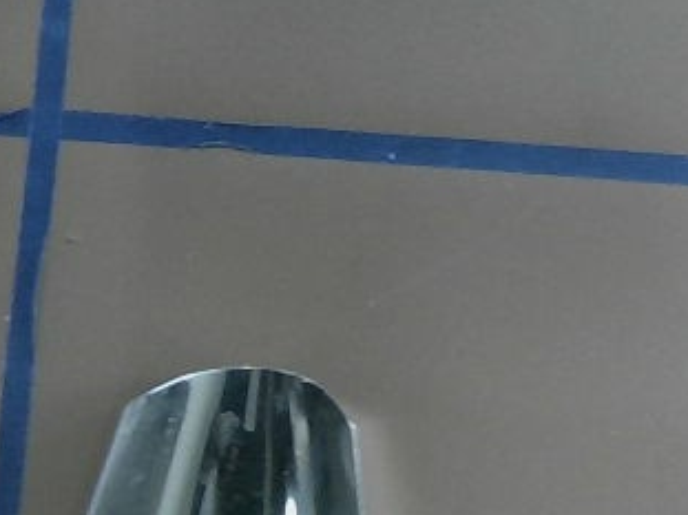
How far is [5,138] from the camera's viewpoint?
1.154 ft

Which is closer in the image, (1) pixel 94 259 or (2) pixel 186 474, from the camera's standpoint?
(2) pixel 186 474

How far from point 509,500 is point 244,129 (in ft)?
0.493

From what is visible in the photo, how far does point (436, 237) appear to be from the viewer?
0.337 metres

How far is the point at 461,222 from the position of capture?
1.103ft

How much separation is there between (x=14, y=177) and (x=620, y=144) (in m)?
0.200

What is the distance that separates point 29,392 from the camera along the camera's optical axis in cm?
34.7

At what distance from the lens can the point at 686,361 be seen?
32.7 centimetres

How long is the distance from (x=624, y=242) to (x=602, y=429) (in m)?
0.063

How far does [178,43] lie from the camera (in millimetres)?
348

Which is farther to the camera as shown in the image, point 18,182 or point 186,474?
point 18,182

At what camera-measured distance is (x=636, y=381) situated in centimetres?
32.8

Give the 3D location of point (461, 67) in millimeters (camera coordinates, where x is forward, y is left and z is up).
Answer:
(338, -39, 63)

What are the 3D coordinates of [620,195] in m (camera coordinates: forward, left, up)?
(0.332, -0.091, 0.021)

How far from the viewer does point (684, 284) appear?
1.077ft

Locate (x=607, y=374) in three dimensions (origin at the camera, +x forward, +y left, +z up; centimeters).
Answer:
(32.9, -8.7, -3.9)

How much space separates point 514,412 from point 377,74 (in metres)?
0.121

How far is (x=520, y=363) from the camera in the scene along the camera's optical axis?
1.090ft

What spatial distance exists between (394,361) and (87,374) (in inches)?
3.94

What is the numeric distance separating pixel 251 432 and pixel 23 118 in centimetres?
12.9

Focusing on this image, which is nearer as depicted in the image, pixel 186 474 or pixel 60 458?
pixel 186 474
